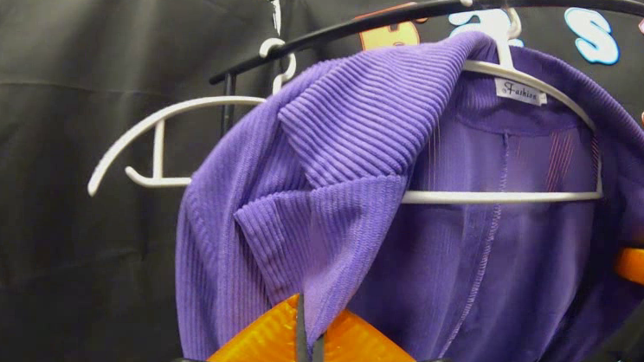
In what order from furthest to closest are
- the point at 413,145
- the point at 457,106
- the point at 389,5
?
the point at 389,5, the point at 457,106, the point at 413,145

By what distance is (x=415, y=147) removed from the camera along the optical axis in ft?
0.32

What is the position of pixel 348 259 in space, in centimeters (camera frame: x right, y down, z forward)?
(1.0, 3.3, 9.8)

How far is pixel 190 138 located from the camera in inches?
23.79

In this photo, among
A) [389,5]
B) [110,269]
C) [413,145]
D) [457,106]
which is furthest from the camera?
[389,5]

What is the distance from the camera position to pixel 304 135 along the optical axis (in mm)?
101

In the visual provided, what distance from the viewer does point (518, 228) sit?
0.563 ft

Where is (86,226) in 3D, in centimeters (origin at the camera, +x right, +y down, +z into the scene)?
(-42.0, 10.2, 35.9)

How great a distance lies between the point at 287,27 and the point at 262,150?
3.541ft

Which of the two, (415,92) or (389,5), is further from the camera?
(389,5)

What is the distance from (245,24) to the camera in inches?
31.31

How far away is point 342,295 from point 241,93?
796 millimetres

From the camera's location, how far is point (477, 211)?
0.16m

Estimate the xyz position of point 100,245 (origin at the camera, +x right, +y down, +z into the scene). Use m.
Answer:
(-0.408, 0.145, 0.381)

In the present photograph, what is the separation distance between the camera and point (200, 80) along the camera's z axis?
2.060ft

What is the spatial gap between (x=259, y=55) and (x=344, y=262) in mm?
290

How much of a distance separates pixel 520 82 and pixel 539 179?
8.3cm

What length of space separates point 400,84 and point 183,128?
1.989ft

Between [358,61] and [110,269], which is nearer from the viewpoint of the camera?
[358,61]

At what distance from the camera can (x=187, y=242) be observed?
12.4 centimetres

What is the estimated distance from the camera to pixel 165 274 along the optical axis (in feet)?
1.67

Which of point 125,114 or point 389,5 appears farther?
point 389,5
